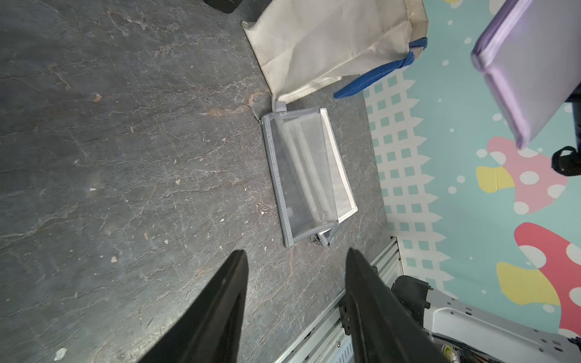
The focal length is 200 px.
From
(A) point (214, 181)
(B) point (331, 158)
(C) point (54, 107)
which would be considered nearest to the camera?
(C) point (54, 107)

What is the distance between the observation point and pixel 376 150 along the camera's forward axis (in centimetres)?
77.0

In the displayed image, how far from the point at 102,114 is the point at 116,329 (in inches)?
8.10

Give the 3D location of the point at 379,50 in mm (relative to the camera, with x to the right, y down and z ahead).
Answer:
(125, -171, 296)

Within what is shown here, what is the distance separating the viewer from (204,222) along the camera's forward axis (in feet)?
0.897

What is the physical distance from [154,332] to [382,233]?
25.15 inches

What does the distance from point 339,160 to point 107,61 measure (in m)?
0.378

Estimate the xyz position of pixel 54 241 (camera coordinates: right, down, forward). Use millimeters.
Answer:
(-212, 55, 180)

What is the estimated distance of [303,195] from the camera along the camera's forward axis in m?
0.401

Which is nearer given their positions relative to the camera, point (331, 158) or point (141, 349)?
point (141, 349)

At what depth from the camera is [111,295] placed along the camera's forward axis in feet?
0.657

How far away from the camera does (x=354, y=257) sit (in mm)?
83

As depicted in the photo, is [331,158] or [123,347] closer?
[123,347]

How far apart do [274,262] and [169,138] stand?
236 mm

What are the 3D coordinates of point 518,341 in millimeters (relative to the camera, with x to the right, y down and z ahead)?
(373, 257, 336)

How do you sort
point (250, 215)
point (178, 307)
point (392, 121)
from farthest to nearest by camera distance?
point (392, 121)
point (250, 215)
point (178, 307)

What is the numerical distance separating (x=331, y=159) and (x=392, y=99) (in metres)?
0.461

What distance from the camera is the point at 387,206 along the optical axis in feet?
2.484

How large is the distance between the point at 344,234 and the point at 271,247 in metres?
0.235

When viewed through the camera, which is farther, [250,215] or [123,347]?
[250,215]

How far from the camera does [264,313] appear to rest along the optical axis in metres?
0.315

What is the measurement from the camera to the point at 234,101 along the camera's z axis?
13.29 inches

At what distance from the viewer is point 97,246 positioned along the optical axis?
0.651 ft
